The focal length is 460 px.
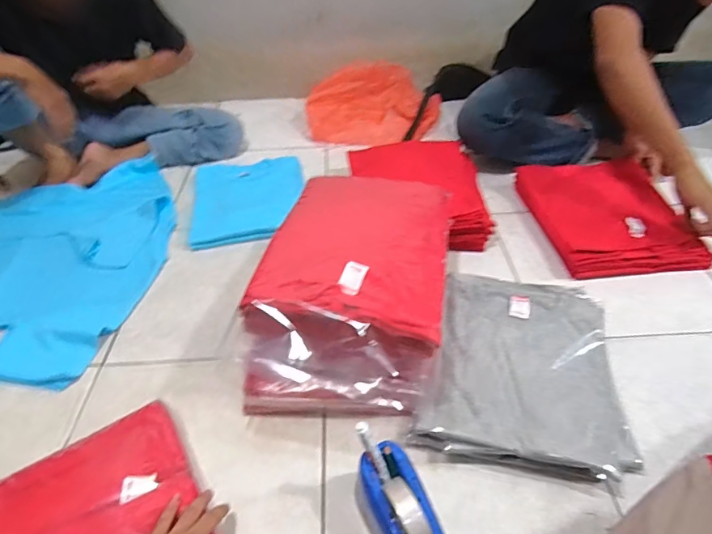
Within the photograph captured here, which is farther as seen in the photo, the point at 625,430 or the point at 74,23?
the point at 74,23

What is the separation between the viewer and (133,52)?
119.5 cm

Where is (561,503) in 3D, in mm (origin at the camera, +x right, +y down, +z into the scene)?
(277, 319, 618)

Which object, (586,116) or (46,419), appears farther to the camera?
(586,116)

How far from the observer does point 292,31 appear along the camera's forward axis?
1.422 metres

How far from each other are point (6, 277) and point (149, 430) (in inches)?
21.51

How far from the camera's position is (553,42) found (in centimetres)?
124.9

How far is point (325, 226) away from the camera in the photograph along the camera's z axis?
29.40 inches

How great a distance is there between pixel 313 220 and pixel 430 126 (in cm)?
81.7

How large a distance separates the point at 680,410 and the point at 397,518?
50.2cm

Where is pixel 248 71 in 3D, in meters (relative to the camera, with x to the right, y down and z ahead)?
(-0.334, -0.608, 1.429)

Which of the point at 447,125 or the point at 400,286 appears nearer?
the point at 400,286

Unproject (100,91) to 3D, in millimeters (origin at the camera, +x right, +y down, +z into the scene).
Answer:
(-656, -450, 1180)

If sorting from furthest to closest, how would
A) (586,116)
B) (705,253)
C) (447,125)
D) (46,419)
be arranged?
(447,125) > (586,116) > (705,253) > (46,419)

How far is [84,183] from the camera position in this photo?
1.203m

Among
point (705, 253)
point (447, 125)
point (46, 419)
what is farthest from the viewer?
point (447, 125)

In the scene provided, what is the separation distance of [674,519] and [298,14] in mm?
1482

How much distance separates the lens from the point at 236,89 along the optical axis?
144.5 cm

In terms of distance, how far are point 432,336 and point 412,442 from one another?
0.607 feet

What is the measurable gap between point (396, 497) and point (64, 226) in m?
0.968

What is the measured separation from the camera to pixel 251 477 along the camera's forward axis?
658 millimetres

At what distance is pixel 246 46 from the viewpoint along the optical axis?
138.7cm

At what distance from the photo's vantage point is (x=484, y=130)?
1161 mm
